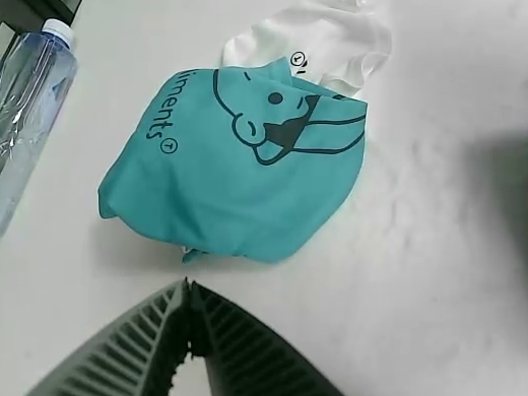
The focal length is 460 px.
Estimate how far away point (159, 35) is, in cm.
47.0
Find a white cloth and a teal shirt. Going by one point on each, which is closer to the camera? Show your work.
White cloth: at (335, 43), depth: about 35.9 cm
Teal shirt: at (241, 157), depth: about 31.1 cm
Compare the depths: 31.1 < 35.9
Closer: teal shirt
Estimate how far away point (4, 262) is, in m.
0.448
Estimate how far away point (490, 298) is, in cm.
25.3
